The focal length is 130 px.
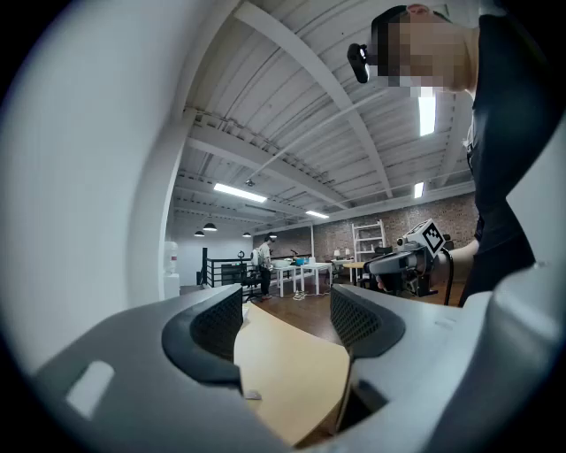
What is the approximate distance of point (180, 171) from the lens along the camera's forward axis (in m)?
2.52

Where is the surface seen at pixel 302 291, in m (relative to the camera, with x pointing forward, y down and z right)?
(3.687, 1.997, 0.522)

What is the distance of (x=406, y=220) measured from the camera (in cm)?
389.0

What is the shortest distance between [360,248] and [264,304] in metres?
4.02

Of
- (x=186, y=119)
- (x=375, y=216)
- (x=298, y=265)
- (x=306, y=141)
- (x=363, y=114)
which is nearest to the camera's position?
(x=186, y=119)

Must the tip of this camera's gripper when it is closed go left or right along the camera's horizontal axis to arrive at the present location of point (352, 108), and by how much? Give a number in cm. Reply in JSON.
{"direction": "right", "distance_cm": 69.2}

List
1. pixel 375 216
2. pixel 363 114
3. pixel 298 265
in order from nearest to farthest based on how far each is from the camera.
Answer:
pixel 363 114, pixel 298 265, pixel 375 216

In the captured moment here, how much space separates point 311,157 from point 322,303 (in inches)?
126.32

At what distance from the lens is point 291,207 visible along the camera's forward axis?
17.677ft

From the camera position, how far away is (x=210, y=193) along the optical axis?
337.5 cm

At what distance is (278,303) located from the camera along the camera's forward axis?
2.89 m

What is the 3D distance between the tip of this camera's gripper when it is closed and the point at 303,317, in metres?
2.69

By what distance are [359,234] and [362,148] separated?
12.190 ft

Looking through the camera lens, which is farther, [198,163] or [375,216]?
[375,216]

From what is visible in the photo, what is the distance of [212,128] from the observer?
1599 millimetres

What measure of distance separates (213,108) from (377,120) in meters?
2.35

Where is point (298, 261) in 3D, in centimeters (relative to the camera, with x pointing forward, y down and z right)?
(429.5, 123.2, 46.5)

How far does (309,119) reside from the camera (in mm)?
1611

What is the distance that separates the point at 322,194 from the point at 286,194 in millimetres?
1257

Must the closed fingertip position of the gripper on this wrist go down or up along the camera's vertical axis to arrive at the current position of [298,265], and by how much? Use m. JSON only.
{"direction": "down", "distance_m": 1.276}

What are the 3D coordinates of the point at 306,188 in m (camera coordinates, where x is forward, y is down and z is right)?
(3.148, -0.855, 0.534)

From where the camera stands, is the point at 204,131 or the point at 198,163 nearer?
the point at 204,131

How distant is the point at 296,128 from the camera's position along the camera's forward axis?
1796mm

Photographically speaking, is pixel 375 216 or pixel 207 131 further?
pixel 375 216

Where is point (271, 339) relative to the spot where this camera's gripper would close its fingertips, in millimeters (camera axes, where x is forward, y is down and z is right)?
(471, 561, -79)

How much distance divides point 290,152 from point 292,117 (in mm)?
781

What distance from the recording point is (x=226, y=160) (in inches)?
95.18
